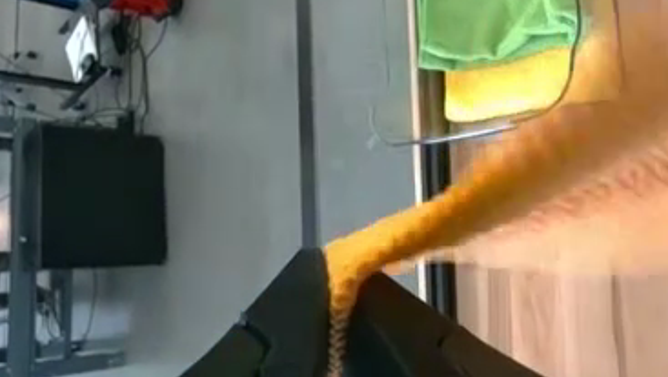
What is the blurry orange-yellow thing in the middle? A cloth, likely a towel
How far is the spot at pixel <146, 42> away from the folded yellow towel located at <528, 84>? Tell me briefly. About 272 centimetres, straight-line.
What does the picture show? A dark gripper holds a blurry orange-yellow cloth beside a wood-look surface, with green and yellow cloths near a thin wire rim.
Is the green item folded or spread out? Folded
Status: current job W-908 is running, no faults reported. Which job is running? W-908
